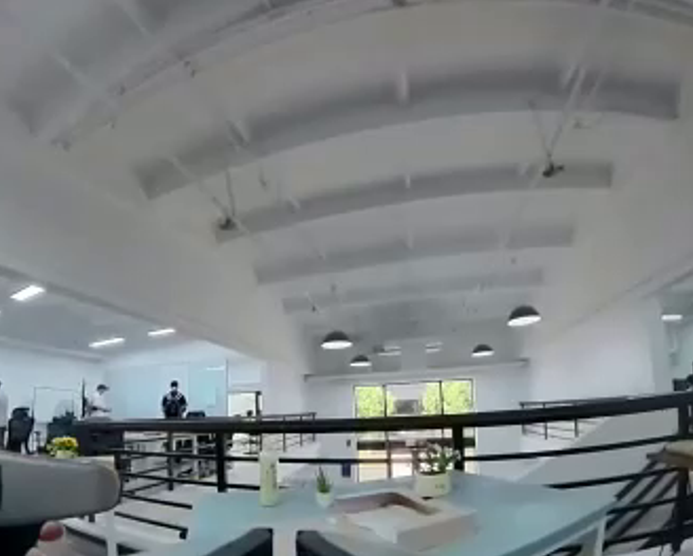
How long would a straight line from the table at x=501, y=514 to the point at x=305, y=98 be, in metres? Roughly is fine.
3.2m
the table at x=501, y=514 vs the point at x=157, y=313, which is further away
the point at x=157, y=313
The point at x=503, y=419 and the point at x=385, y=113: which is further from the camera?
the point at x=385, y=113
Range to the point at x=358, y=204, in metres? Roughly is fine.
4.4m
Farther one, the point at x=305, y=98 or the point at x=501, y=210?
the point at x=501, y=210
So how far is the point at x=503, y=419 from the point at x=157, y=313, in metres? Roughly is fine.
3.6m
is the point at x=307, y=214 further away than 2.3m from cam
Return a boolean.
true
